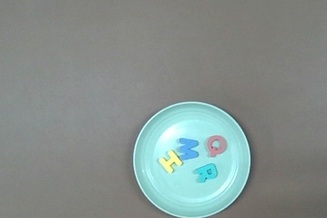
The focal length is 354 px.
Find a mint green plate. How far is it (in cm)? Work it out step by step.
Location: (170, 190)
Endpoints: (133, 159), (250, 159)
Apparent size = 250 - 133 = 117 px
Actual size: about 20.1 cm
Distance = focal length * actual size / apparent size = 354 * 20.1 / 117 = 60.8 cm
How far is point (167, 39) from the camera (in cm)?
61.3
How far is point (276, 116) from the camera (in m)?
0.616
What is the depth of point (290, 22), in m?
0.604
